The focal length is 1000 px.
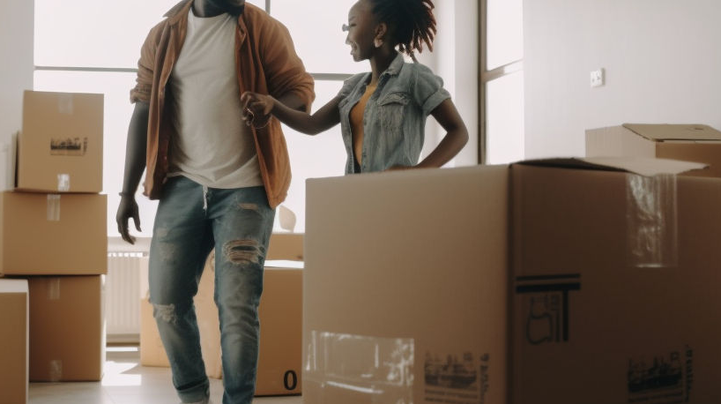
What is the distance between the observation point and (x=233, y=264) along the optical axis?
2318 mm

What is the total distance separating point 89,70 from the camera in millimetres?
6001

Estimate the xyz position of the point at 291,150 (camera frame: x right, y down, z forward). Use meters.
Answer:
(-0.44, -0.33, 6.32)

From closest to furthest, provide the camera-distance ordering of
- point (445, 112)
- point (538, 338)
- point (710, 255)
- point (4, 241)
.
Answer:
1. point (538, 338)
2. point (710, 255)
3. point (445, 112)
4. point (4, 241)

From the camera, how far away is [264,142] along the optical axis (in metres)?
2.38

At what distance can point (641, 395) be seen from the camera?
100 centimetres

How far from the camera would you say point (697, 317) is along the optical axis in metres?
1.07

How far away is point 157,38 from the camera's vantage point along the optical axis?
100 inches

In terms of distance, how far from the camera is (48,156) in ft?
12.5

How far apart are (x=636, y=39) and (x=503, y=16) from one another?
1804mm

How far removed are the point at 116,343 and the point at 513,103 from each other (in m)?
2.67

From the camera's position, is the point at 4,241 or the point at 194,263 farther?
the point at 4,241

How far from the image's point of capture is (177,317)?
239 cm

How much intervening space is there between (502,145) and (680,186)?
5005 millimetres

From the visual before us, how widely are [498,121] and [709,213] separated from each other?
16.5 ft

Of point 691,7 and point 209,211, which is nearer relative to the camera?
point 209,211

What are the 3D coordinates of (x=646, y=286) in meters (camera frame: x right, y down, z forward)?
(0.28, 0.08, 1.01)

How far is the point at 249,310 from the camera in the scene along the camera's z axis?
2342mm

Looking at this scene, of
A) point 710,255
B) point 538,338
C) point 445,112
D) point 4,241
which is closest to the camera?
point 538,338

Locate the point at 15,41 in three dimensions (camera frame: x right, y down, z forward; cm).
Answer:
(-204, -95, 579)

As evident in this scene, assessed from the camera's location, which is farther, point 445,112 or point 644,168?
point 445,112

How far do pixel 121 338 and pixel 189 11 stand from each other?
3605mm

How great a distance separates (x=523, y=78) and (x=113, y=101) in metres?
2.47
